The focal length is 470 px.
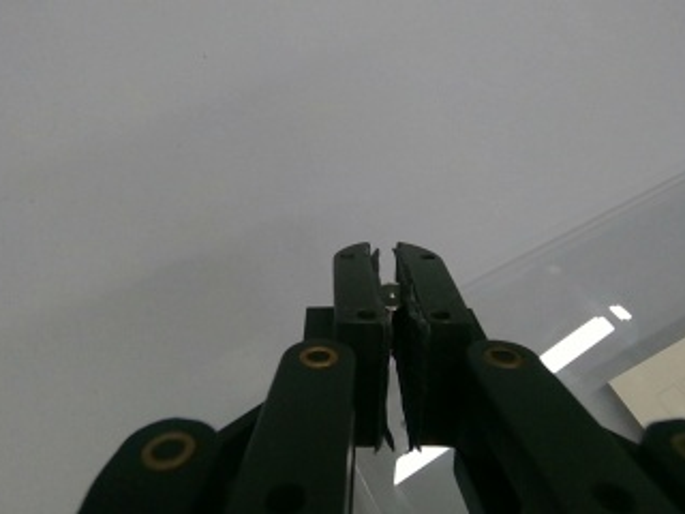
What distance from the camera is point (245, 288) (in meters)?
0.16

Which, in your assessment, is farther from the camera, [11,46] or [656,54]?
[656,54]

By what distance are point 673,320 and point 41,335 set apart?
0.21 m

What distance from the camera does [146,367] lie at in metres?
0.14

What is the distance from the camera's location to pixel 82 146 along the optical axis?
17.5cm

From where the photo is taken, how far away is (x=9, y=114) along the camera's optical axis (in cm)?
17.8

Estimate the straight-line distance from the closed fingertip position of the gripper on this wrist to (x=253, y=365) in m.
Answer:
0.06

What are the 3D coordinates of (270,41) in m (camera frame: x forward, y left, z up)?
(0.205, 0.032, 0.095)

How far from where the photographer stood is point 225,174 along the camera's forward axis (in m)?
0.17

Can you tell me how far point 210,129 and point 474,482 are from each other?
0.16 metres

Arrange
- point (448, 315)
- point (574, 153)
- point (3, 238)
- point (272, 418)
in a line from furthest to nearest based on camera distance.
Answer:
1. point (574, 153)
2. point (3, 238)
3. point (448, 315)
4. point (272, 418)

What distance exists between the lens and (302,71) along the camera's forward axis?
0.20 m

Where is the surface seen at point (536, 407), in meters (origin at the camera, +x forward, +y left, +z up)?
(0.061, -0.025, -0.020)

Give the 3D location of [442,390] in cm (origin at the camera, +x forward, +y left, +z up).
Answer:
(7.9, -1.7, -2.3)

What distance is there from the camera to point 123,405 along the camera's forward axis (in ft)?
0.45

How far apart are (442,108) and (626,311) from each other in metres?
0.10

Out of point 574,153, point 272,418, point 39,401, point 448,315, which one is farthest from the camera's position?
point 574,153

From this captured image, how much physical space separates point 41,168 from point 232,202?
7.2 cm

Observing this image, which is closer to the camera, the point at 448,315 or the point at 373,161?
the point at 448,315

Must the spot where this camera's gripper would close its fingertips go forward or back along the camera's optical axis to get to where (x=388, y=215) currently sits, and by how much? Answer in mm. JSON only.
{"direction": "forward", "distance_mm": 59}

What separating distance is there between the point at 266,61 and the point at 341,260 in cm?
13.2

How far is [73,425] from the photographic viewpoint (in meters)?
0.13

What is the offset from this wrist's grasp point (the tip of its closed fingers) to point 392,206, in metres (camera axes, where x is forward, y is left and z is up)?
(0.061, -0.011, 0.026)

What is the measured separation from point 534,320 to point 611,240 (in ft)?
0.16

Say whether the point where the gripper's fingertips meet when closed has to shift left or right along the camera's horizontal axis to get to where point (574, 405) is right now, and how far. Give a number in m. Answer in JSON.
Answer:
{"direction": "right", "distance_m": 0.023}

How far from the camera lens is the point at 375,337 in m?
0.08

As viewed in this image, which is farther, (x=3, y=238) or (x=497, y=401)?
(x=3, y=238)
